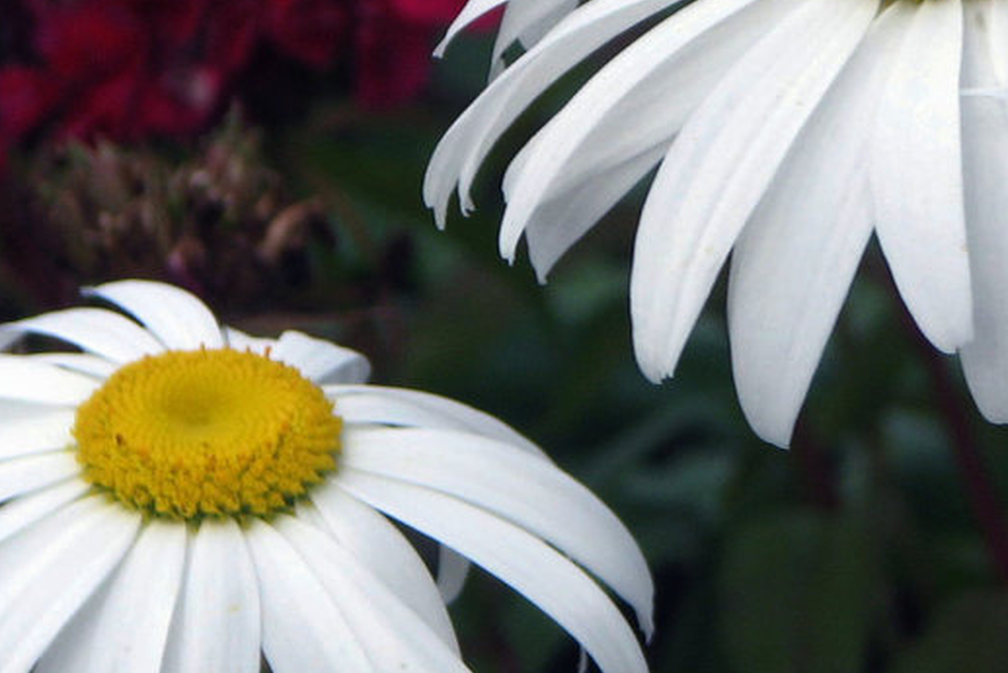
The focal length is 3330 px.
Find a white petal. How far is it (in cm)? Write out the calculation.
Pixel: (804, 248)
Edges: (753, 426), (888, 10)
Span in the image = √((888 - 753)² + (426 - 10)²) = 437 px
True span ≈ 3.2 cm
Depth = focal length × true span / span in the image = 3330 × 3.2 / 437 = 24.4 cm
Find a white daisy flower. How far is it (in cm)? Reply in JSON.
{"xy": [977, 49], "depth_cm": 24.7}
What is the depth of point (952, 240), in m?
0.235
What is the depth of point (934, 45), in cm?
24.6
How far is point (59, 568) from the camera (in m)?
0.250
